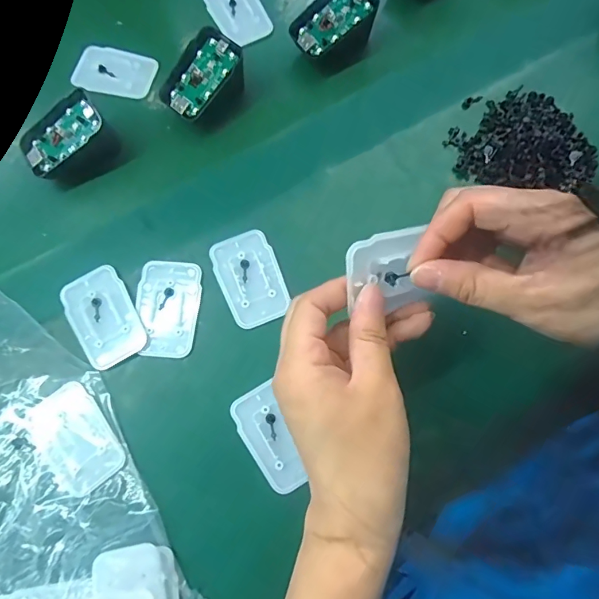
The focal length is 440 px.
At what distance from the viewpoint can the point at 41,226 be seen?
13.66 inches

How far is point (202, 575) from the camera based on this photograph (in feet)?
0.921

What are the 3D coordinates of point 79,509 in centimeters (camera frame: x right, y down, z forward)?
(-13.8, 13.2, 27.7)

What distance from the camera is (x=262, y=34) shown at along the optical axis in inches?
15.39

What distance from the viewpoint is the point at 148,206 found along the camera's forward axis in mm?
351

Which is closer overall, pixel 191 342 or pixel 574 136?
pixel 191 342

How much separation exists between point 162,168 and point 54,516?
260 mm

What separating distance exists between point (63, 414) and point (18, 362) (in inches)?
1.81

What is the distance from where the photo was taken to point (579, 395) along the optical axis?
28.9 centimetres

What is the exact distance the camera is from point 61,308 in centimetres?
31.7

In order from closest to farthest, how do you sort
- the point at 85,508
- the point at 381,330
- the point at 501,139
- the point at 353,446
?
the point at 353,446
the point at 381,330
the point at 85,508
the point at 501,139

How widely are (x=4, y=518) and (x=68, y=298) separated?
147 mm

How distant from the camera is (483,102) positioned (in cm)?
36.5

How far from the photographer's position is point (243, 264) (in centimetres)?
32.8

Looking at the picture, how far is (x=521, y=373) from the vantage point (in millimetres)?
303

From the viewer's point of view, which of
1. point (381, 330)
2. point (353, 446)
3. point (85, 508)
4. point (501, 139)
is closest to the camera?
point (353, 446)

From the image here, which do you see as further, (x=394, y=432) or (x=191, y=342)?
(x=191, y=342)

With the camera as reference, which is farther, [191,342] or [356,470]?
[191,342]

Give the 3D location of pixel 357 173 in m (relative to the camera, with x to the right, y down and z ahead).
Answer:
(0.047, -0.102, 0.358)

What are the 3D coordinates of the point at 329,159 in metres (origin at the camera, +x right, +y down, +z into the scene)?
(0.025, -0.115, 0.363)

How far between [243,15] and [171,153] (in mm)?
146

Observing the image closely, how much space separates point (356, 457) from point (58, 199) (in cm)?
31.3

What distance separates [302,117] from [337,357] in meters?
0.232
